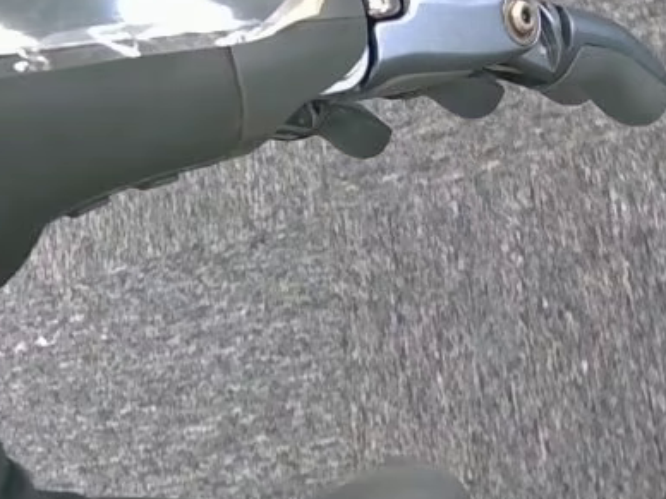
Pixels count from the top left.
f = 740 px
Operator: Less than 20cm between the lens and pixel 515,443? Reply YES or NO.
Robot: NO.
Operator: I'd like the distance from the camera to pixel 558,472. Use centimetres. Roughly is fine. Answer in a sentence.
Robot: The camera sees pixel 558,472 at a depth of 31cm.
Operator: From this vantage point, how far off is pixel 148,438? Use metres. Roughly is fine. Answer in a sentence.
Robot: From the lens, pixel 148,438 is about 0.41m away.
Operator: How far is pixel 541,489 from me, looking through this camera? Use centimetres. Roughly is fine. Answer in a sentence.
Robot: The depth of pixel 541,489 is 32cm.
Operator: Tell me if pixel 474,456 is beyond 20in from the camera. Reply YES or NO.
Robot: NO.
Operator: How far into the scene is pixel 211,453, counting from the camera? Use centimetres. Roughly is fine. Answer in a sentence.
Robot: Along the camera's viewing axis, pixel 211,453 is 39cm out.
